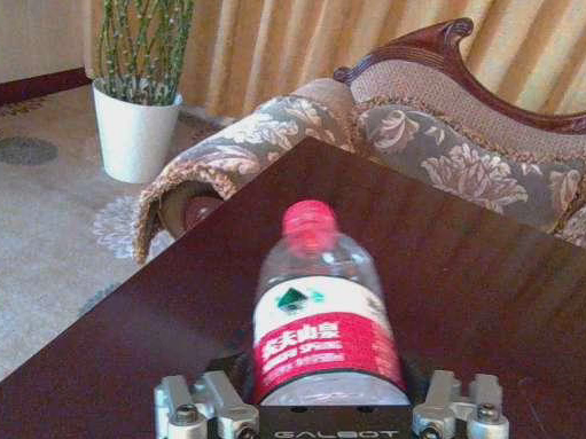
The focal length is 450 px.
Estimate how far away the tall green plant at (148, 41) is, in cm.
157.8
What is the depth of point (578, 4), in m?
1.666
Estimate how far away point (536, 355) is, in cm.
30.7
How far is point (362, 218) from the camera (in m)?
0.398
